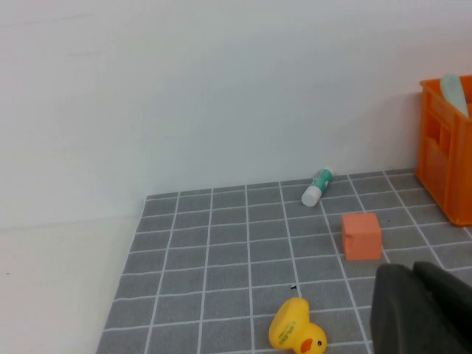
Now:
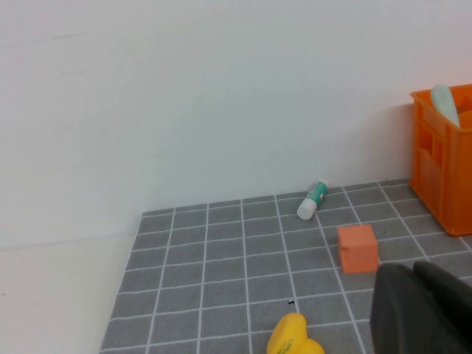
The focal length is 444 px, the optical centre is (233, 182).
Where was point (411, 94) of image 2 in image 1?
[421, 83]
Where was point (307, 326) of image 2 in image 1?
[310, 311]
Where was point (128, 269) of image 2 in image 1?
[132, 251]
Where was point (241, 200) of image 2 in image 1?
[245, 186]
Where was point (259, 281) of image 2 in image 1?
[262, 266]
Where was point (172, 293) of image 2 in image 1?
[175, 276]
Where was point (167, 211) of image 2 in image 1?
[171, 195]
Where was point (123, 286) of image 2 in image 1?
[127, 268]
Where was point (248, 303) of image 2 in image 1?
[251, 287]
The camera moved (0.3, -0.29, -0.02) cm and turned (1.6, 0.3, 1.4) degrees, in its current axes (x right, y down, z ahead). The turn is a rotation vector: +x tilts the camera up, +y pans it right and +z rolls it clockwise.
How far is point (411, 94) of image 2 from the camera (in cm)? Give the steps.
Same point in image 1: (421, 83)
Lens distortion: small
Corrected for the turn = (421, 83) rotated by (-1.6, -0.3, -1.4) degrees = (415, 92)
Disparity in x = 415 - 411 = 4 px, too small to triangulate
Depth ~ 56.3 cm
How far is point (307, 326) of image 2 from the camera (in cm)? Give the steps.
Same point in image 1: (310, 311)
Lens distortion: small
Corrected for the turn = (310, 311) rotated by (-1.6, -0.3, -1.4) degrees = (312, 323)
Disparity in x = 312 - 307 = 5 px, too small to triangulate
Depth ~ 42.7 cm
